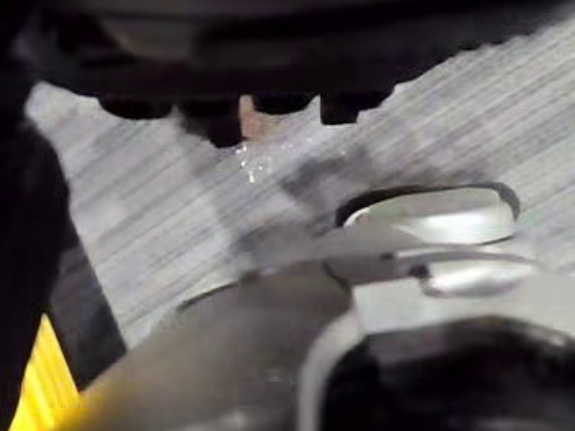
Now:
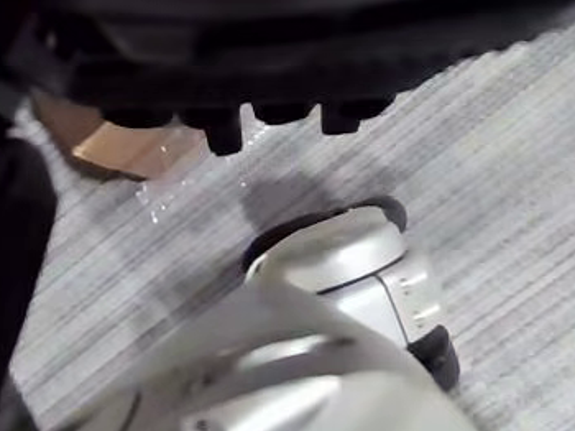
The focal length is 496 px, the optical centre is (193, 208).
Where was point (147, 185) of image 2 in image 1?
[249, 145]
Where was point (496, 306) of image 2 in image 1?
out of view
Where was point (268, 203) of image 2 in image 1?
[370, 174]
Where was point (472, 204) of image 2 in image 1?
out of view
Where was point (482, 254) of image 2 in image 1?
out of view
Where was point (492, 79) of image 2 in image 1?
out of view
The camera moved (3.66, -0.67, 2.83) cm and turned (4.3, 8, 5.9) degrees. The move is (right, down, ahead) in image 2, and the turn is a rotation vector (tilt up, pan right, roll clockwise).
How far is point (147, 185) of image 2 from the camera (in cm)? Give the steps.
Match in image 1: (249, 145)
Lens distortion: small
Without the rotation = (249, 145) rotated by (-4.3, -8, -5.9) degrees = (175, 181)
Parallax in x = 175 - 147 = 28 px
Pixels from centre = 175 - 193 = -18 px
Depth = (focal length × move right - pixels from centre × move ahead) / parallax = (496 × 3.66 - (-18) × 2.83) / 28 = (1815.36 - (-50.94)) / 28 = 1866.3 / 28 = 66.7 cm
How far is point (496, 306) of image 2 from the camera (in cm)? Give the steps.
Match in image 1: out of view, so can't triangulate
Estimated depth ≈ 55.9 cm
